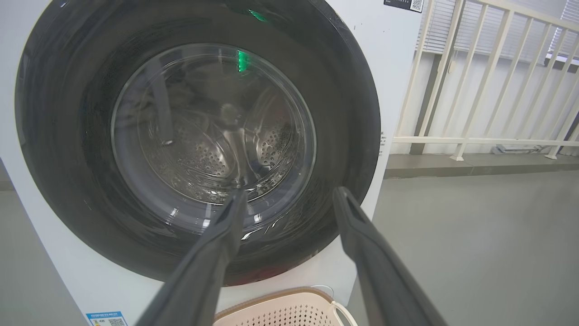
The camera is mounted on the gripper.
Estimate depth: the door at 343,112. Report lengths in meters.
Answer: Approximately 0.323 m.
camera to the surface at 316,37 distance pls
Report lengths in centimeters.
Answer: Approximately 26.5 cm.
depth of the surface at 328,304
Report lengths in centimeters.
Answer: Approximately 49.8 cm.
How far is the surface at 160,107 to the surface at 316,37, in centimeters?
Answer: Approximately 23.7 cm.
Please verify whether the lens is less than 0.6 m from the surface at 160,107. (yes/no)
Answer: Yes.
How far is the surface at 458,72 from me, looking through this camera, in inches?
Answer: Approximately 52.2 in.
